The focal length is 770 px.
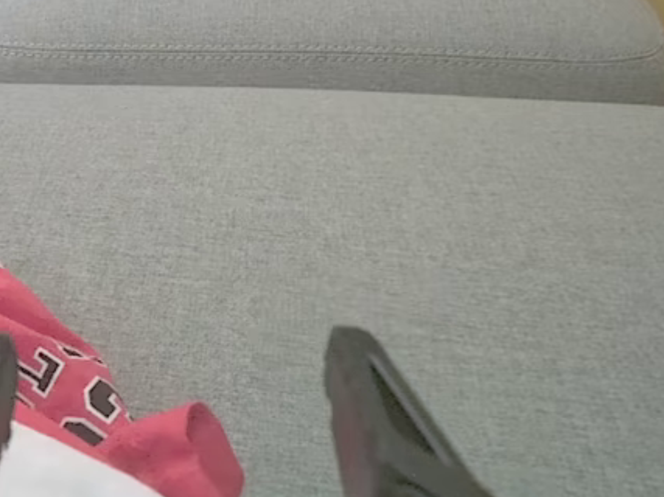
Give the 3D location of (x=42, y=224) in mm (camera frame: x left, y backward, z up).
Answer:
(106, -269, 9)

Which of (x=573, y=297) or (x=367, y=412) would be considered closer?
(x=367, y=412)

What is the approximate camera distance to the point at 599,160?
1.193 feet

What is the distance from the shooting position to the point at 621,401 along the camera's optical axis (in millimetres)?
238

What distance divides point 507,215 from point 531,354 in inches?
3.07

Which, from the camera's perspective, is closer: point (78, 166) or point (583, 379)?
point (583, 379)

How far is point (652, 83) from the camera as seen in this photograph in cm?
59.6

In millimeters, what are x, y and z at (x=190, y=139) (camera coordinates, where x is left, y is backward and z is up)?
(63, -341, 49)

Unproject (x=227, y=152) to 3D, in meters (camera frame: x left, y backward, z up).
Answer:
(0.045, -0.332, 0.041)

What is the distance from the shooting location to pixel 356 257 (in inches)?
10.86

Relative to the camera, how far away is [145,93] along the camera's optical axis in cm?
39.6

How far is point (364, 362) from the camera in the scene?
0.102 m

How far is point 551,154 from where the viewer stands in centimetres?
36.5

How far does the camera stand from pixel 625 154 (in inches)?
14.68

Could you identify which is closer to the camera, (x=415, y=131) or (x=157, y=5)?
(x=415, y=131)

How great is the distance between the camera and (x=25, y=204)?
27.9cm

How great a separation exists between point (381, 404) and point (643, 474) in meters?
0.148

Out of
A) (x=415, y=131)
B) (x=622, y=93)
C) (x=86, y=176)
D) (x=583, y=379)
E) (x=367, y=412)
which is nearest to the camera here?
(x=367, y=412)

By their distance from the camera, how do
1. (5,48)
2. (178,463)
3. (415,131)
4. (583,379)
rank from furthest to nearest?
(5,48) → (415,131) → (583,379) → (178,463)

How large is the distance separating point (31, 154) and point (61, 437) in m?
0.189

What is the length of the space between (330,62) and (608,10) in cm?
21.3

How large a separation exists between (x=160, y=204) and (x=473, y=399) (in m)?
0.134

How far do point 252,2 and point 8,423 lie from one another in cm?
51.8
